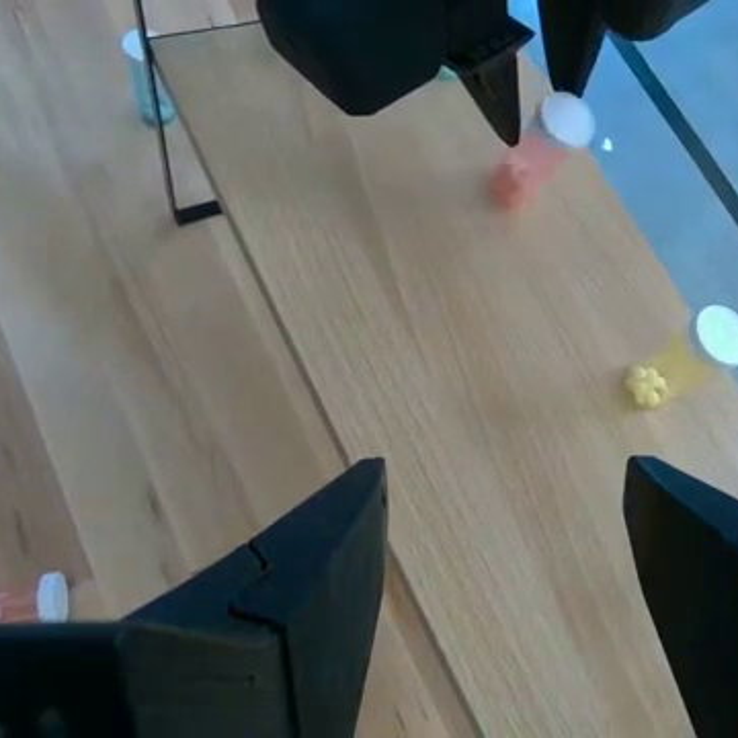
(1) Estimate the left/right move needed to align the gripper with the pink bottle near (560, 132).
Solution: right 35 mm
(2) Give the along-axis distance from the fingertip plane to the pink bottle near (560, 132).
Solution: 207 mm
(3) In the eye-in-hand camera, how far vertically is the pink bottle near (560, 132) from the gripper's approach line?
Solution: up 51 mm
